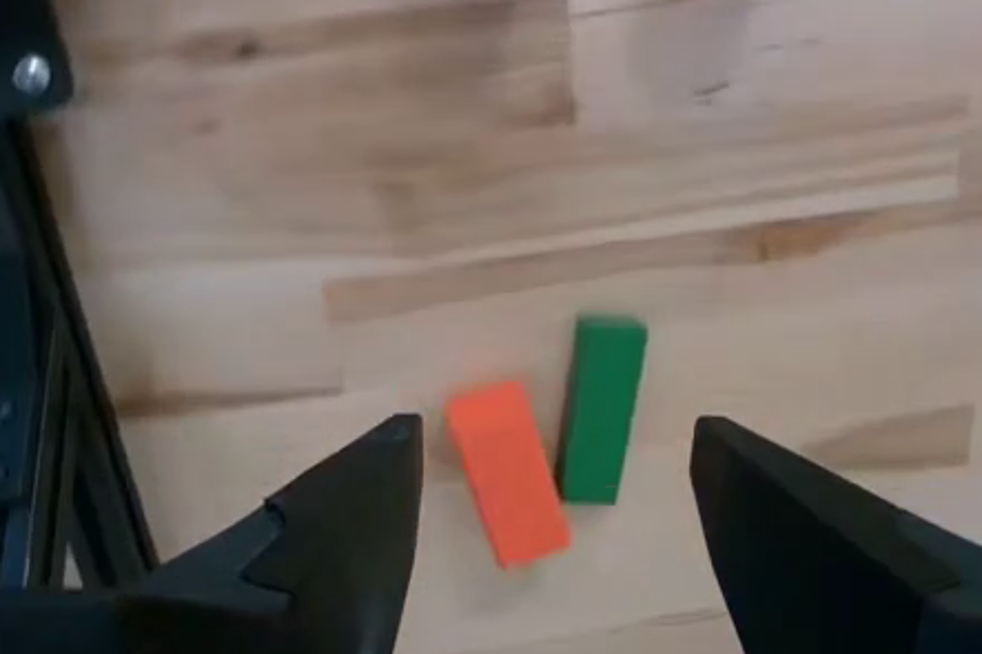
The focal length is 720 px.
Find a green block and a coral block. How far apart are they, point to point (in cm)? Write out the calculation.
Green block: at (599, 409), depth ≈ 27.8 cm
Coral block: at (508, 471), depth ≈ 26.3 cm
Difference across the image ≈ 4.1 cm
Depth difference = 27.8 - 26.3 = 1.5 cm
Total distance = √(difference across the image² + depth difference²) = √(4.1² + 1.5²) = 4.4 cm
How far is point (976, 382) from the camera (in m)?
0.309
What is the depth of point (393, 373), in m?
0.272
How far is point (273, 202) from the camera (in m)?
0.246
